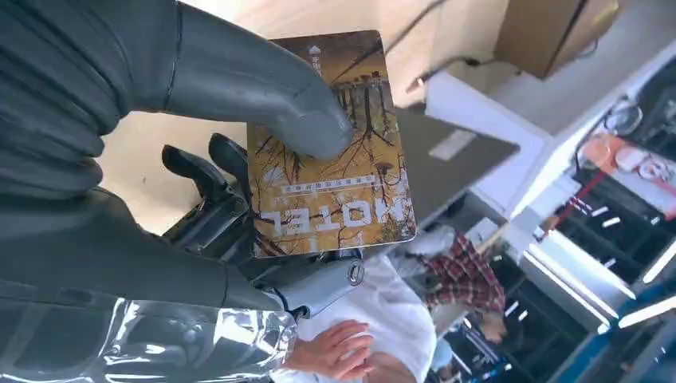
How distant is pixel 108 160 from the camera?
35.6 centimetres

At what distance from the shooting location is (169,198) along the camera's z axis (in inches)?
17.47

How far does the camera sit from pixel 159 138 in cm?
38.0

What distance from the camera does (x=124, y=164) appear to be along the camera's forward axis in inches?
14.66

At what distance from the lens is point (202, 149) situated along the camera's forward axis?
0.428m
